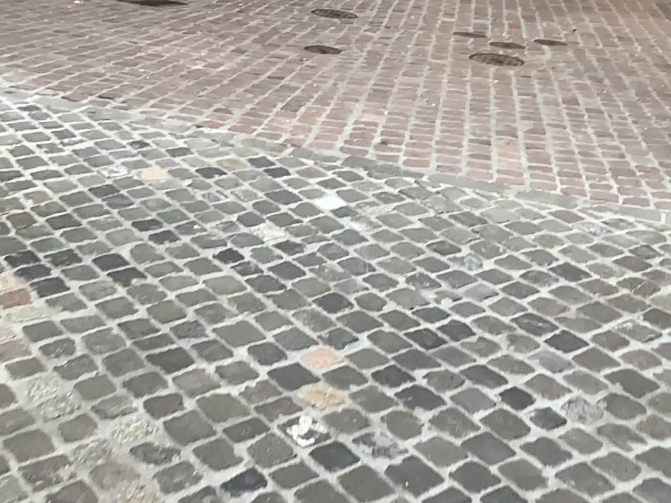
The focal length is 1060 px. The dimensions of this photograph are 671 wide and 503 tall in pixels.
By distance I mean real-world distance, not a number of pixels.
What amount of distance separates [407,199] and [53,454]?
1693mm

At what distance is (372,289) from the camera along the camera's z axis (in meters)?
2.92

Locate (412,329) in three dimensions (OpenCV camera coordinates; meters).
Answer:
(0.20, 0.20, 2.74)

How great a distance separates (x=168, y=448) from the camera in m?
2.21

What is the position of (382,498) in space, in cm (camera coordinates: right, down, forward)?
(9, 50, 211)

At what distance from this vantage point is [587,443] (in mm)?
2353

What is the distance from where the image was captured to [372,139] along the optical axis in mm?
4104

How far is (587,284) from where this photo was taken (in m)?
3.07

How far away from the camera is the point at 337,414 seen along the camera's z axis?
93.3 inches

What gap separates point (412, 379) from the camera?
253 cm

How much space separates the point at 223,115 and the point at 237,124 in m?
0.13

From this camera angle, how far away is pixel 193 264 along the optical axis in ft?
9.68

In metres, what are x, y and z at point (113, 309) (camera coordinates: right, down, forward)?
(-0.57, 0.15, 2.70)

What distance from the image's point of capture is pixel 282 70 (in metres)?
5.02
